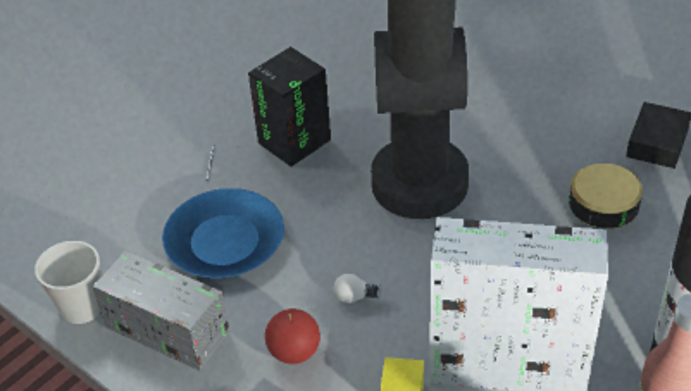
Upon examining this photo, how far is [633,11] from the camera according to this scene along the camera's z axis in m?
1.670

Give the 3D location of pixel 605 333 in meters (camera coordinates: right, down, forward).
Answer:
(0.289, 0.153, 1.263)

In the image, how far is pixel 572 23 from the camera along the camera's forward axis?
165.7 centimetres

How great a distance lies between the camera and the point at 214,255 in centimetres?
136.7

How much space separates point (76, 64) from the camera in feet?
5.402

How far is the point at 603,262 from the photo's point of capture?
1072mm

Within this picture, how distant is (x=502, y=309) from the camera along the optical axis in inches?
44.05

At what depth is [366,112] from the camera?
5.059ft

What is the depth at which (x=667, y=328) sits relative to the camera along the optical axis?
45.67 inches

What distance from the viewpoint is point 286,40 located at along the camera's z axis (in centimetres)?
166.2

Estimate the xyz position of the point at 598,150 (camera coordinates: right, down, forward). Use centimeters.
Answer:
(32.5, -5.7, 146.8)
